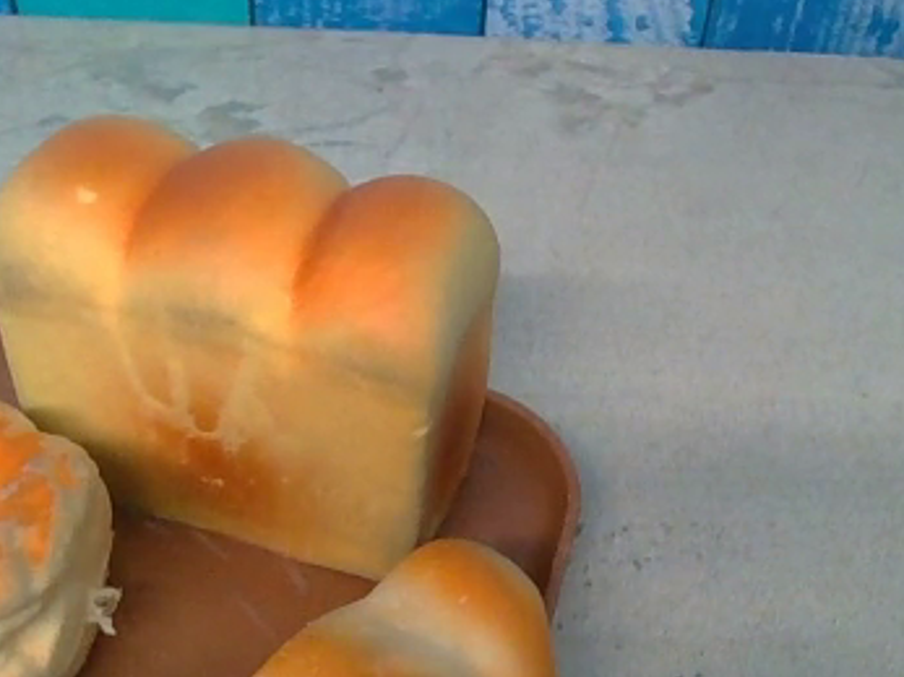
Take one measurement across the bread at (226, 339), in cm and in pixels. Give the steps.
Real span: about 8.1 cm
Endpoints: (180, 519), (278, 141)
Span in pixels = sqrt((278 - 180)^2 + (519 - 141)^2) = 390 px
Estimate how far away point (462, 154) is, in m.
0.35
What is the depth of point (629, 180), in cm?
34.7
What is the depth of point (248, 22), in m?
0.42
